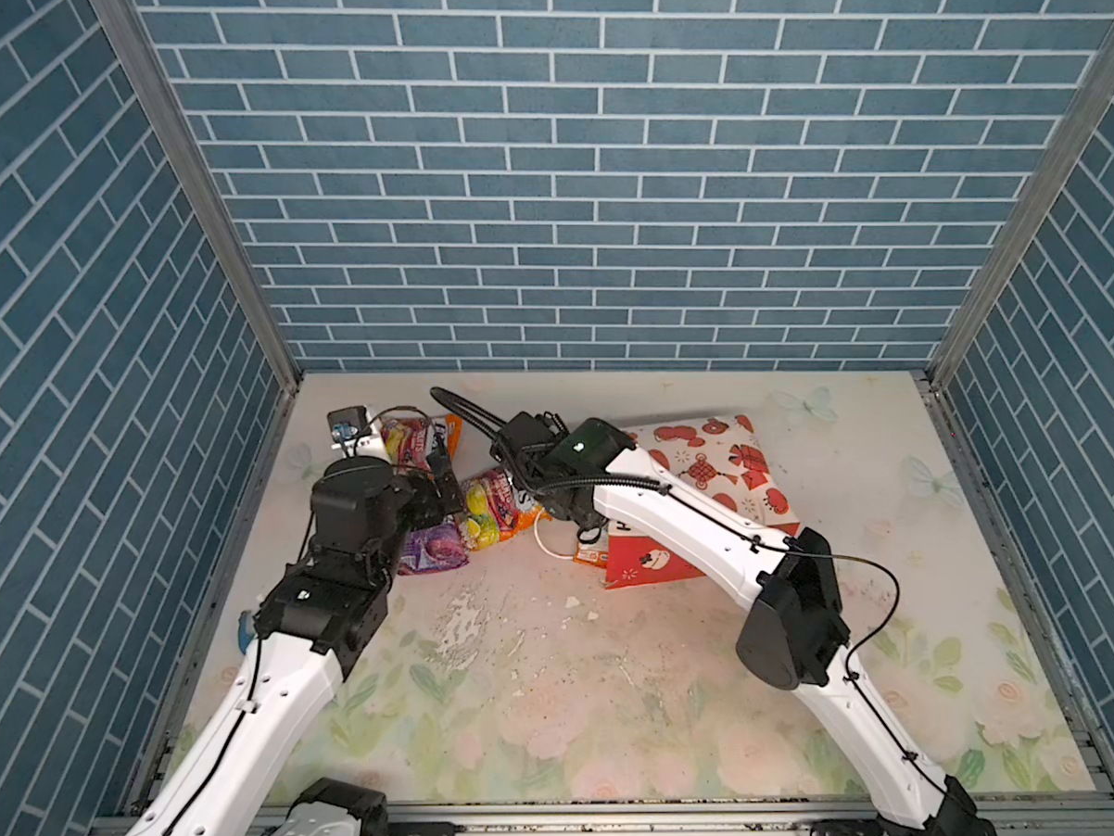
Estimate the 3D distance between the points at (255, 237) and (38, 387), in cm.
45.5
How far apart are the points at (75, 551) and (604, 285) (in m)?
0.801
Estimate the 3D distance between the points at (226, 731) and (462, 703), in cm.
43.7
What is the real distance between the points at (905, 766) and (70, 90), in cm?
112.6
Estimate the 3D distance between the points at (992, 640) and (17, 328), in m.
1.213
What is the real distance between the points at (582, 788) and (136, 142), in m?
0.984
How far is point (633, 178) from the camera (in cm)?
99.2
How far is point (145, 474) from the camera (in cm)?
87.9
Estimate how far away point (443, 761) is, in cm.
82.5
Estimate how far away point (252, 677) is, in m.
0.494
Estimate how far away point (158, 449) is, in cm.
89.4
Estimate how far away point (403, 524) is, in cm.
66.3
